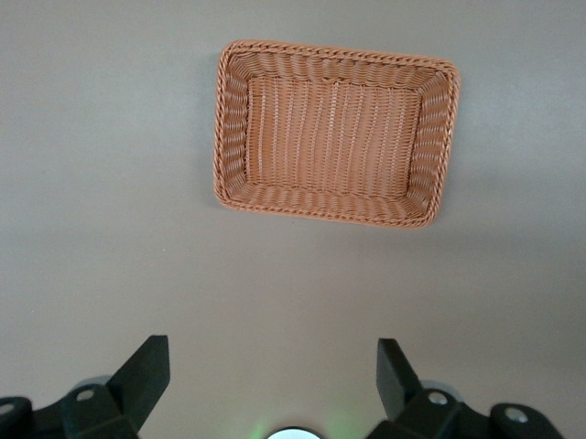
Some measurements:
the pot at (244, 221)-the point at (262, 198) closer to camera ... can't see any pot
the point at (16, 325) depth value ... 68.5 cm
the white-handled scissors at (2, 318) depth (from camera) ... not in frame
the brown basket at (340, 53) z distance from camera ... 49.4 cm
